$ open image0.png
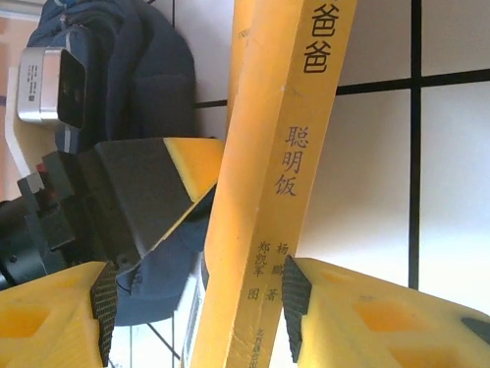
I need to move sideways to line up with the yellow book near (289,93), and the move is 2.1cm to the right.
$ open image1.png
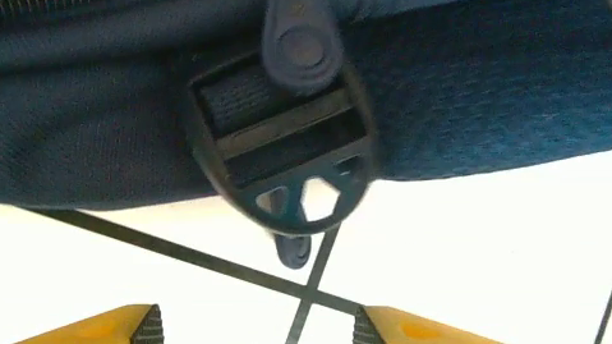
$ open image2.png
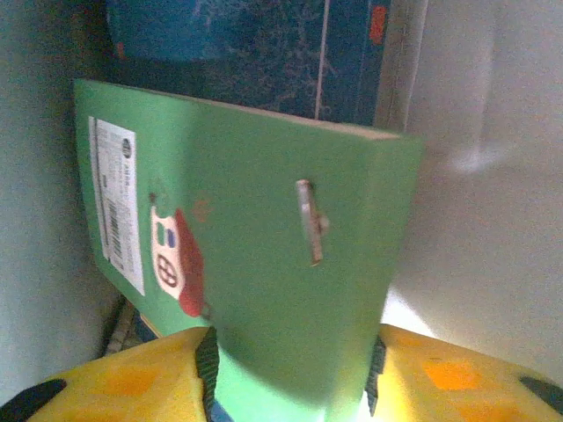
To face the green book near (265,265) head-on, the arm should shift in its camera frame up.
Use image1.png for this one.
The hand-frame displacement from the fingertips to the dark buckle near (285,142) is 0.5cm to the right, 3.3cm up and 1.2cm forward.
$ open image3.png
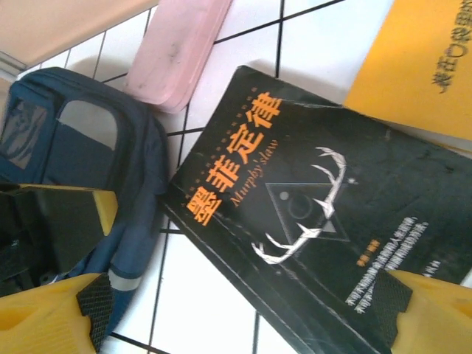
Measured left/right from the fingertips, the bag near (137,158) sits 9.3cm to the left.
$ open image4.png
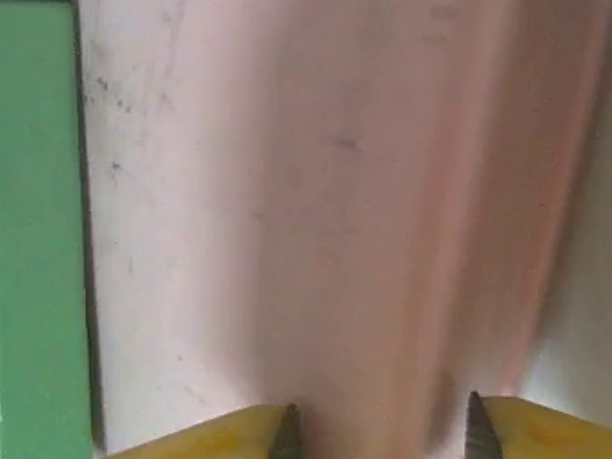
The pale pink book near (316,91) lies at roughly 8.4cm from the camera.
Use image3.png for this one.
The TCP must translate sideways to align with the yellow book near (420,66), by 11.2cm to the right.
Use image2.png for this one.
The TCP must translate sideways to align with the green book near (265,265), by 0.6cm to the left.
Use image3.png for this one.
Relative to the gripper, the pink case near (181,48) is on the left.
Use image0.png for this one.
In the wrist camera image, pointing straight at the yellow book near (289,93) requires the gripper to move up.
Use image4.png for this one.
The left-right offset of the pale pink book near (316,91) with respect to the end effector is 0.8cm to the left.
